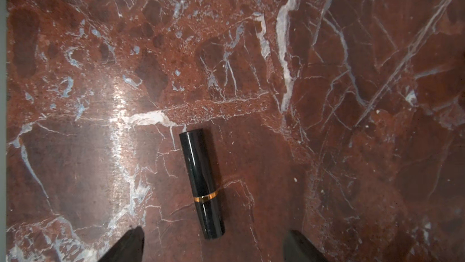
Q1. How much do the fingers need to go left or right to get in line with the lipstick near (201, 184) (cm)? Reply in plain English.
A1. Maybe 0.8 centimeters left.

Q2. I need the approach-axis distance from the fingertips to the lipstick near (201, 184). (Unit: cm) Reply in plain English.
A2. About 4.8 centimeters, forward only.

